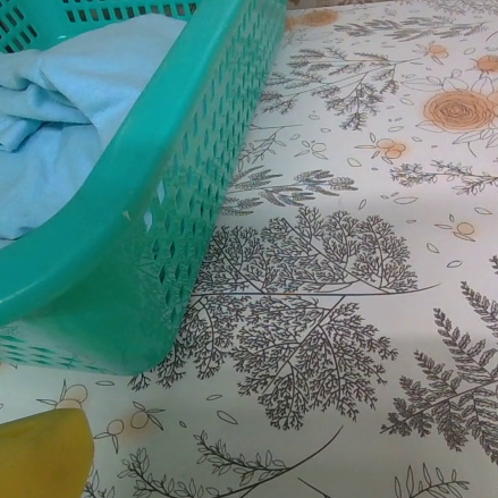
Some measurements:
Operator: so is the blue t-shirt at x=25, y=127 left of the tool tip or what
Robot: Yes.
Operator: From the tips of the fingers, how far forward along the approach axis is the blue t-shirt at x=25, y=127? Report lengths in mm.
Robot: Approximately 139 millimeters.
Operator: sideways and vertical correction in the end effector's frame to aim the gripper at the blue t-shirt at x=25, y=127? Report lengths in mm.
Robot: Left 129 millimeters, up 40 millimeters.
